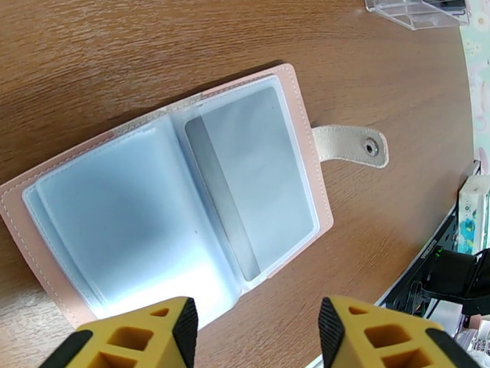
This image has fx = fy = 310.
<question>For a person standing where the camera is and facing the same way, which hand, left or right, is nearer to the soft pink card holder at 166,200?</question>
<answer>Left.</answer>
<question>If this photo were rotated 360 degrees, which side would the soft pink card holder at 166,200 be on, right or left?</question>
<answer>Left.</answer>
